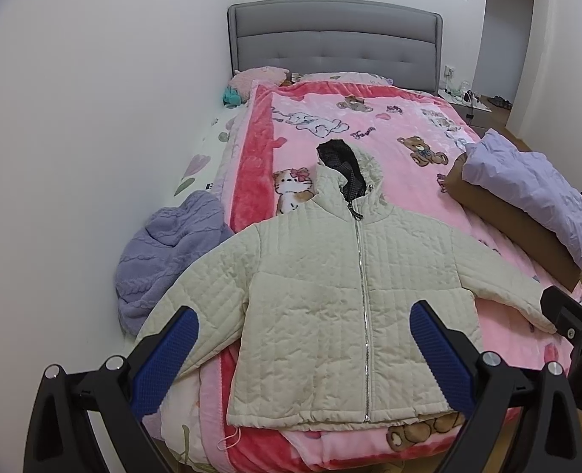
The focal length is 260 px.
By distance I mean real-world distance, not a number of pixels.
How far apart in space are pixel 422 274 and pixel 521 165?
1.646 ft

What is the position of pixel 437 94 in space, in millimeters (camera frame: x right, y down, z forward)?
(1136, -1121, 1604)

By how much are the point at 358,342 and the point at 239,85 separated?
5.159 ft

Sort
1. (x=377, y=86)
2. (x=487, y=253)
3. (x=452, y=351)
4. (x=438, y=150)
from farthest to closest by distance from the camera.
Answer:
1. (x=377, y=86)
2. (x=438, y=150)
3. (x=487, y=253)
4. (x=452, y=351)

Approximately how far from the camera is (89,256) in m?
0.456

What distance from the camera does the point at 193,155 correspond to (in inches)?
42.58

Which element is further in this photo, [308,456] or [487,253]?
[487,253]

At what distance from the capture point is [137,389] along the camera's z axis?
64 millimetres

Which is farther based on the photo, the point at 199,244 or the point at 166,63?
the point at 166,63

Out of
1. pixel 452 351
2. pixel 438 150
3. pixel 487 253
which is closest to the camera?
pixel 452 351

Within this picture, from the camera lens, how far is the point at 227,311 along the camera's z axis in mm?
488

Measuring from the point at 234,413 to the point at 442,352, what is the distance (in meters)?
0.415

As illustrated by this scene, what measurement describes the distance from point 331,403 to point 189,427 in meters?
0.282

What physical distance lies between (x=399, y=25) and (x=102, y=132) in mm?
1939

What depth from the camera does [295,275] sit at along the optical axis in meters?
0.510

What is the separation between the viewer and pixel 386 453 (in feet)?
1.136

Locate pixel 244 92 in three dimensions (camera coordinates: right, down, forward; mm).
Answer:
(-294, -867, 1402)

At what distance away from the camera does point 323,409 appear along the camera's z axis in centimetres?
38.9

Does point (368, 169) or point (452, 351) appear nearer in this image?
point (452, 351)

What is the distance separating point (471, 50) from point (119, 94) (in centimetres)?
246.8

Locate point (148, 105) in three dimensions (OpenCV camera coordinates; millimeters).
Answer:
(-455, -412, 665)

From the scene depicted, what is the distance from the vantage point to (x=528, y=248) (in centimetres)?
55.3

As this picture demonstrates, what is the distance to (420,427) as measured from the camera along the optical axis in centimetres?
35.9
